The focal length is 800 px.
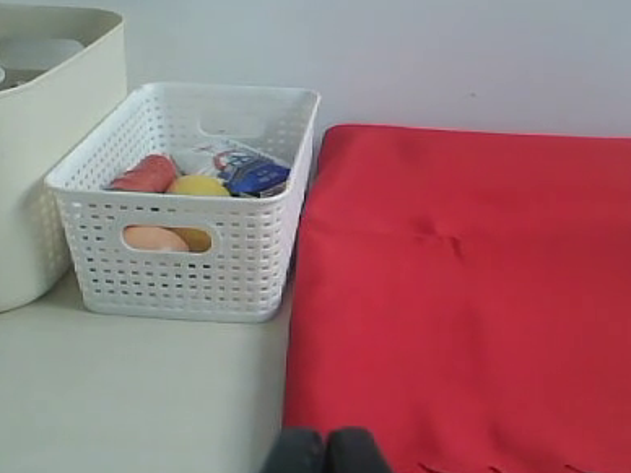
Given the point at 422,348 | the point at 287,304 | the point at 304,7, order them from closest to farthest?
the point at 422,348, the point at 287,304, the point at 304,7

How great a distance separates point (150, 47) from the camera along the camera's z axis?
0.66 m

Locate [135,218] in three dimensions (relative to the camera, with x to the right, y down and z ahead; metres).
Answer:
(-0.104, -0.010, 0.467)

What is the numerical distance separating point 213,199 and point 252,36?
0.772 feet

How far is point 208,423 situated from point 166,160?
22.8 centimetres

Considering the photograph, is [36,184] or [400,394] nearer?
[400,394]

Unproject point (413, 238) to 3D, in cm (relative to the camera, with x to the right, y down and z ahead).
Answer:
(6.9, 0.1, 56.5)

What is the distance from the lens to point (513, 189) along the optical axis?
0.61 metres

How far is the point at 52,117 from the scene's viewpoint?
0.49m

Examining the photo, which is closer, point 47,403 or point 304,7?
point 47,403

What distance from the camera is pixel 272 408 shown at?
42.5 centimetres

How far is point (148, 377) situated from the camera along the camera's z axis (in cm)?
44.8

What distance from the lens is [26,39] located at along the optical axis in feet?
2.14

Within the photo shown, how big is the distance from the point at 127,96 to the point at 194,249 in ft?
0.80

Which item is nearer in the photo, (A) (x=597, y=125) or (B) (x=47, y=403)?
(B) (x=47, y=403)

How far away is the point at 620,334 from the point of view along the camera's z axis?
47.1 centimetres

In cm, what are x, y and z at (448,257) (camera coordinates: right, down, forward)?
(9.0, 1.4, 54.6)

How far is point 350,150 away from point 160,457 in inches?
12.46

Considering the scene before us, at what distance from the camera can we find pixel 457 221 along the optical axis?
22.99 inches

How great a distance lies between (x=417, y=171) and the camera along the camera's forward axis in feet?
2.05

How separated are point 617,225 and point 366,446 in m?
0.52

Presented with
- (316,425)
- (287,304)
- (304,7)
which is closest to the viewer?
(316,425)

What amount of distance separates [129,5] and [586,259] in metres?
0.40
